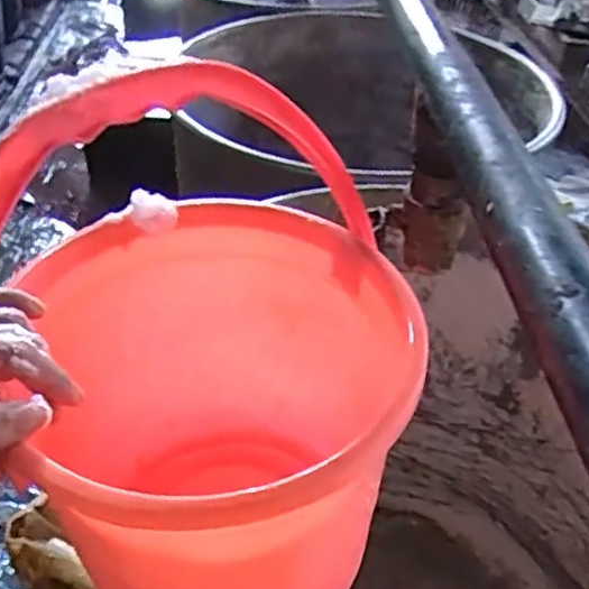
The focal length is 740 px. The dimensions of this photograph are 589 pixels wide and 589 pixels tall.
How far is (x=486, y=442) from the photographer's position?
4.777ft

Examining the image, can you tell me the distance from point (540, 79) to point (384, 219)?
1.23m

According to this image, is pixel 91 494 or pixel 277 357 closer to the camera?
pixel 91 494

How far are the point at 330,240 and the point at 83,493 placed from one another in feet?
0.86

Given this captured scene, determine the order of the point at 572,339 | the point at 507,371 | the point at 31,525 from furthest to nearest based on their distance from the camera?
the point at 31,525
the point at 507,371
the point at 572,339

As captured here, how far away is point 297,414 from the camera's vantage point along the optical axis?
68.4 centimetres

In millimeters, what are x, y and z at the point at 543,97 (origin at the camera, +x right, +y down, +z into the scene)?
(583, -461, 1736)

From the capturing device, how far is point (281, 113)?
1.617 ft

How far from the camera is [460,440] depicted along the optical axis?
58.51 inches

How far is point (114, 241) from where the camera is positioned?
0.58 metres

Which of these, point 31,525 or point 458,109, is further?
point 31,525

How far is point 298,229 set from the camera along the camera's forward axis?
568 millimetres

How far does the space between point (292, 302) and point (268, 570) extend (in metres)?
0.24

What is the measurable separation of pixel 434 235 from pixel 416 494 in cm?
109.4

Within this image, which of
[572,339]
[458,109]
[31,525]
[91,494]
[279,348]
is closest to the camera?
[572,339]

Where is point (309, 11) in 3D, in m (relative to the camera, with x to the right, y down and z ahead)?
(0.043, -0.823, 2.188)

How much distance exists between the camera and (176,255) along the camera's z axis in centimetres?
59.9

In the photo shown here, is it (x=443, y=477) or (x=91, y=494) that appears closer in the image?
(x=91, y=494)

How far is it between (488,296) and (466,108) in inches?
29.94

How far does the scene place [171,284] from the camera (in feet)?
2.04

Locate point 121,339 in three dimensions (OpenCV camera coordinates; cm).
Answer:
(-15.1, 3.9, 64.6)

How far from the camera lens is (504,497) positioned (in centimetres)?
149.4

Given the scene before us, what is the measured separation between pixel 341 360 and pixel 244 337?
0.09m
